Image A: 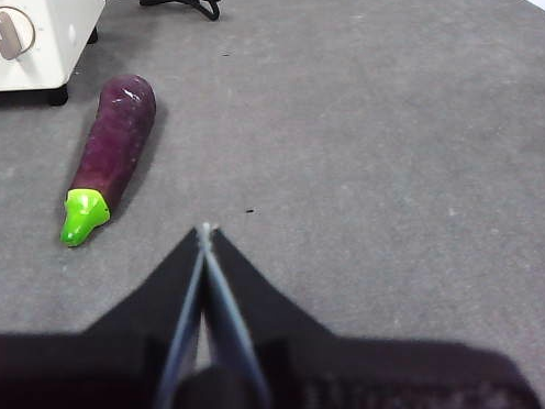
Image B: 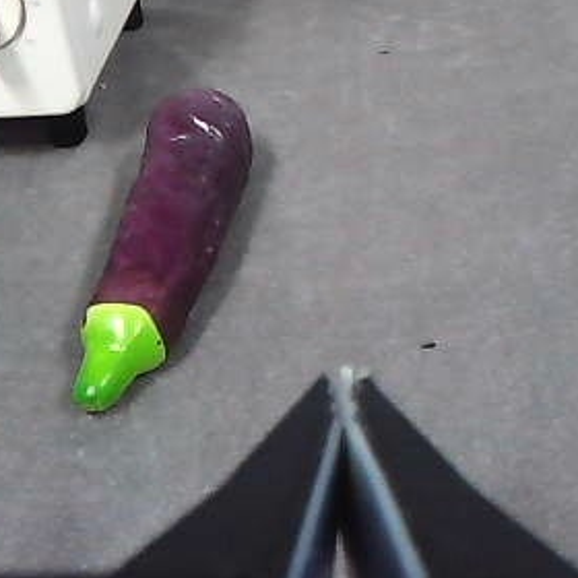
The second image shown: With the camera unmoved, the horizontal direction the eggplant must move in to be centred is right.
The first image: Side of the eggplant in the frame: left.
